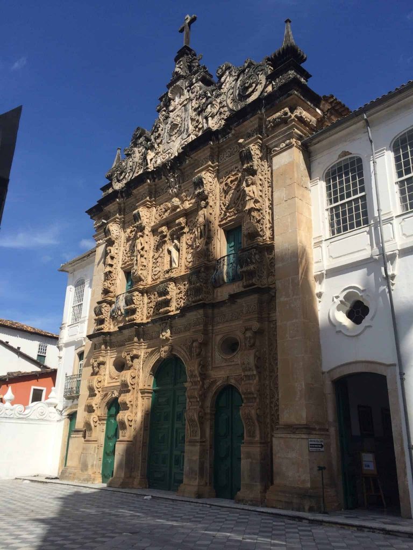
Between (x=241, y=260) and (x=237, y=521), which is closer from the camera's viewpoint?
(x=237, y=521)

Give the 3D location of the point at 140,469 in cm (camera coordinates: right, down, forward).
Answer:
(-202, 595, 1506)

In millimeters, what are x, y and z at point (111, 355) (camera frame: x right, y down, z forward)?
(-3443, 2935, 17859)

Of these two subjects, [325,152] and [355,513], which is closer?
[355,513]

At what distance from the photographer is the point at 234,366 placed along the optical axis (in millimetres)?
13289

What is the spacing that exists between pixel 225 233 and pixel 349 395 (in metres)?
6.00

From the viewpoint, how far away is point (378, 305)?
10953 millimetres

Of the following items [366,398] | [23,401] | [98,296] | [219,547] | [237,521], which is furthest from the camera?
[23,401]

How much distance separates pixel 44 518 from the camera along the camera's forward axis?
9.67 meters

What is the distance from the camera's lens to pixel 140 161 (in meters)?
20.0

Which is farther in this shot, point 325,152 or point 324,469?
point 325,152

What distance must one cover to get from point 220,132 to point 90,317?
9.07m

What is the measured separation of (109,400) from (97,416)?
2.40ft

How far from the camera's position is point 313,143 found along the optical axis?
1345 cm

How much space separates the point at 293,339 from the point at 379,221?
339 centimetres

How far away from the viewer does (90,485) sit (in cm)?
1559

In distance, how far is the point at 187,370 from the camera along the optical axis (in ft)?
47.1

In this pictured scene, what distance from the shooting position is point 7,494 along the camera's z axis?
13789mm

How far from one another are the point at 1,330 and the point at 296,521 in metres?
27.8

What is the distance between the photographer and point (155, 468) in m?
15.0

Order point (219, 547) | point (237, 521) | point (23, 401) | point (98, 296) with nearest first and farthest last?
point (219, 547), point (237, 521), point (98, 296), point (23, 401)

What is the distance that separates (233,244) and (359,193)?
4.26m

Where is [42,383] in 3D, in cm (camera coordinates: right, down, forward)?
(-899, 595, 2703)
